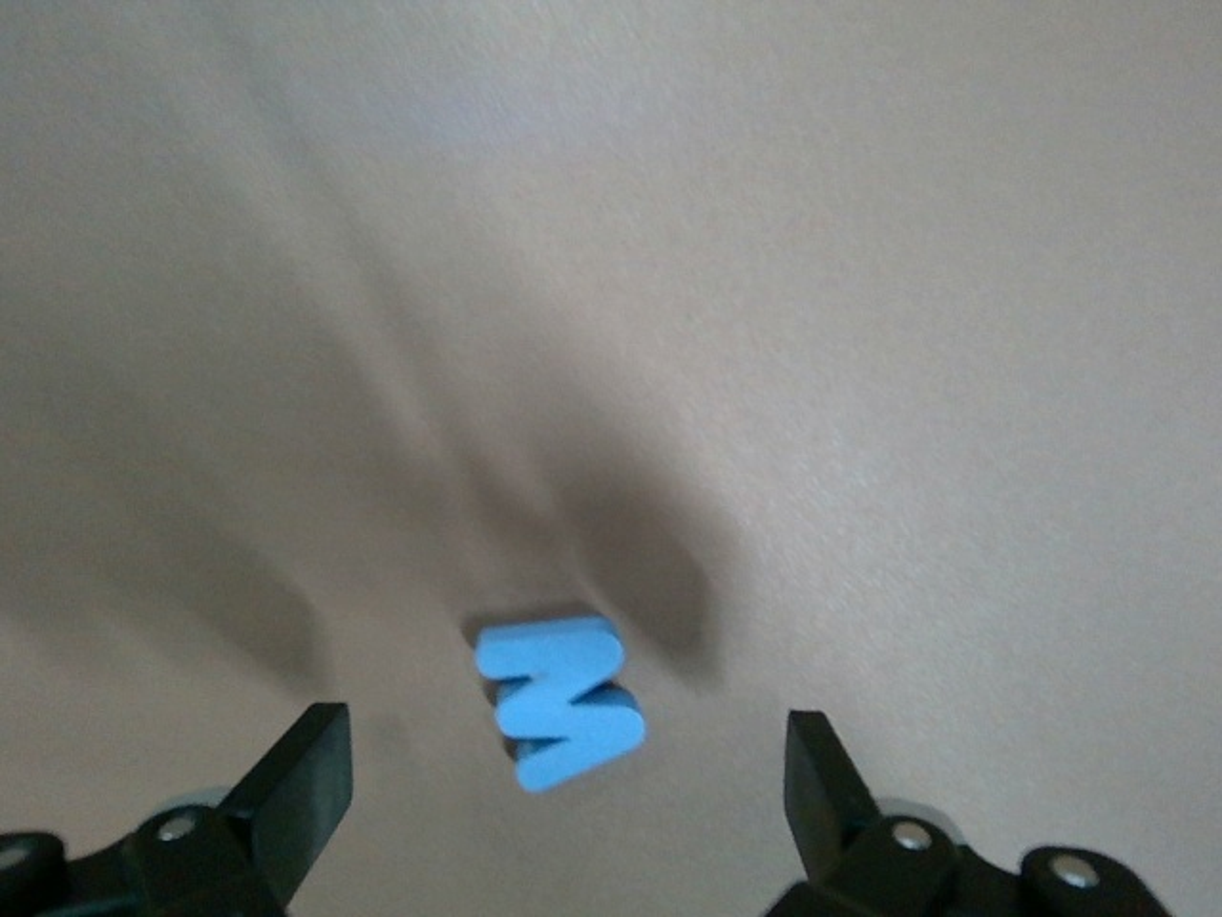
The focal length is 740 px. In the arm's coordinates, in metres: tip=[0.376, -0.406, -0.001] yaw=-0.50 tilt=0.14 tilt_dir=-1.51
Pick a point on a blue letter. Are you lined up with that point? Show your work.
Blue letter: pixel (569, 721)
Spot straight below the gripper: (570, 746)
Error right in the picture ≈ 0.000 m
Error up in the picture ≈ 0.007 m
Picture right, in the arm's axes = (cos(yaw), sin(yaw)) = (cos(-0.50), sin(-0.50)) = (0.878, -0.479)
Picture up, in the arm's axes = (-sin(yaw), cos(yaw)) = (0.479, 0.878)
Move = error right × picture right + error up × picture up = 0.000 × (0.878, -0.479) + 0.007 × (0.479, 0.878) = (0.003, 0.006) m
Target = tip + move = (0.376, -0.406) + (0.003, 0.006) = (0.379, -0.400) m
Distance to move = √(0.003² + 0.006²) = 0.007 m
Lined up (within 0.02 m)? 0.007 < 0.02, so yes
